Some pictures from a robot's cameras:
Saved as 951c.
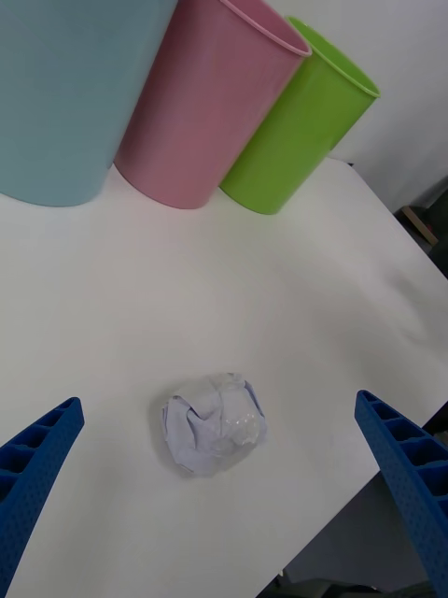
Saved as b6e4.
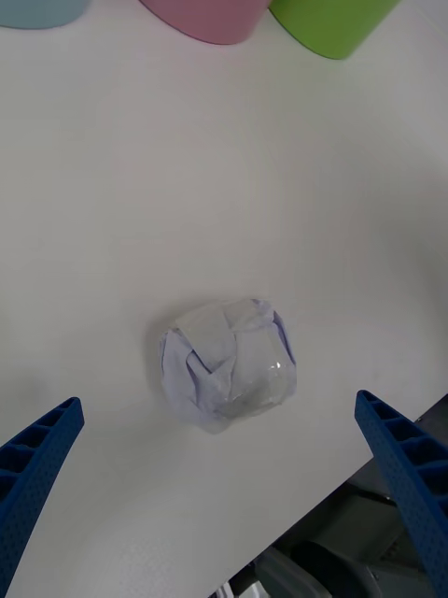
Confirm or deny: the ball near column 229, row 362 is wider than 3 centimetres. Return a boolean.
True
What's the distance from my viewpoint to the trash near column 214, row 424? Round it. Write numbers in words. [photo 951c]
Twenty-five centimetres
